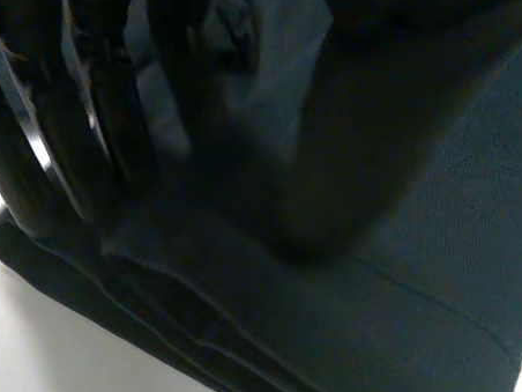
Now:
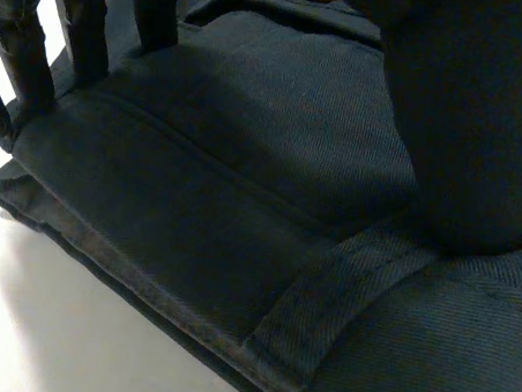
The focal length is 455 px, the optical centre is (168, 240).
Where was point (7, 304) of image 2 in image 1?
out of view
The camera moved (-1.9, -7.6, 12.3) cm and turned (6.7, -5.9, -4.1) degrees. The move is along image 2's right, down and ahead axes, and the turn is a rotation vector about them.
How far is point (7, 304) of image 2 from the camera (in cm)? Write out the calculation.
In image 1: out of view, so can't triangulate
Depth by eye ≈ 29.5 cm
